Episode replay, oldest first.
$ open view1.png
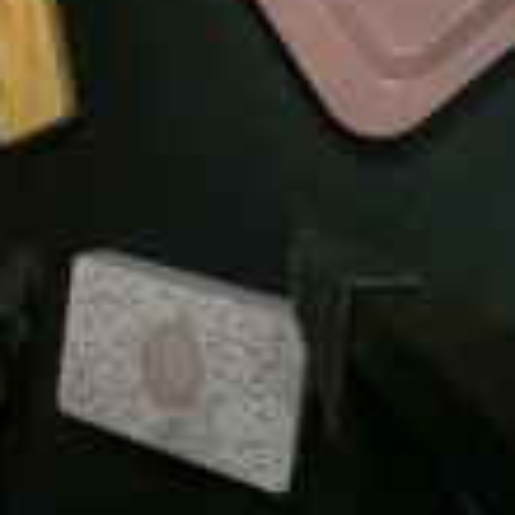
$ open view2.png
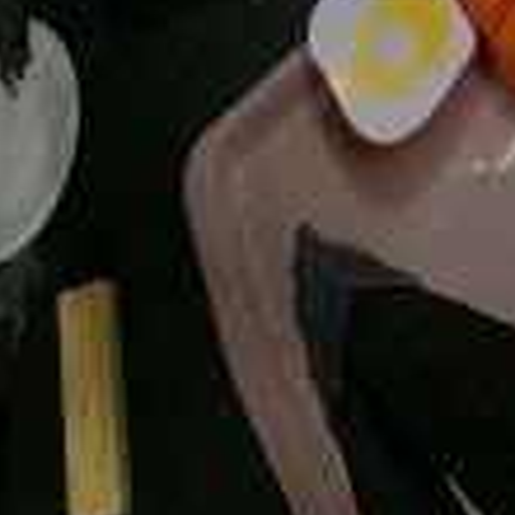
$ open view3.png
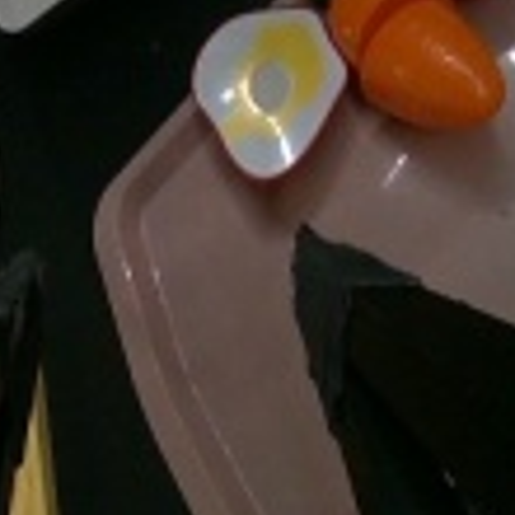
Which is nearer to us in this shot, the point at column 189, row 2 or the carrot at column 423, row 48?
The carrot at column 423, row 48 is closer to the camera.
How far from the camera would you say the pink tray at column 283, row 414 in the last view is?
Maybe 0.283 meters.
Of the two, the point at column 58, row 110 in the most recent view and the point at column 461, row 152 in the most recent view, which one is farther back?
Farther: the point at column 58, row 110 in the most recent view
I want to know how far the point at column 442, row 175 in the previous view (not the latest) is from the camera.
That's 0.281 meters.
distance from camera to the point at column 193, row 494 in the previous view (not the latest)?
0.294 meters, roughly.
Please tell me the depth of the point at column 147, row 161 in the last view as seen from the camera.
Approximately 0.312 meters.
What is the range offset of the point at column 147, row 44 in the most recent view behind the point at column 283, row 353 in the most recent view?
By about 0.046 meters.
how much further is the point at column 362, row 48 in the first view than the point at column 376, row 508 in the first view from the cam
0.084 meters, approximately.
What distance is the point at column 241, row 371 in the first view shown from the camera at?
Looks like 0.203 meters.
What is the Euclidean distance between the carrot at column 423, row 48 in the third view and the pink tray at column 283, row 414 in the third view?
That's roughly 0.110 meters.
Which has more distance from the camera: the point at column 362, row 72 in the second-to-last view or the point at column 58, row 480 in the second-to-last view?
The point at column 58, row 480 in the second-to-last view, it's more distant.
